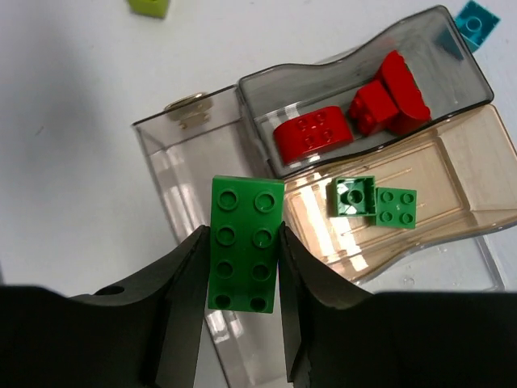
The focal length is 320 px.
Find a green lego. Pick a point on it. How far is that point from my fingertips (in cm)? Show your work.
Where the fingertips would meet: pixel (245, 234), depth ≈ 14.9 cm
Green lego: pixel (246, 204), depth ≈ 13.9 cm
Forward = object depth - fingertip depth = 13.9 - 14.9 = -1.0 cm
Right of the fingertips ≈ 0.1 cm
Down from the fingertips ≈ -1.4 cm
Distance = √(forward² + right² + down²) = √((-1.0)² + 0.1² + (-1.4)²) = 1.7 cm
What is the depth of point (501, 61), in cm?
28.3
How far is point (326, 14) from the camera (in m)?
0.292
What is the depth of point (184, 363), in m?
0.092
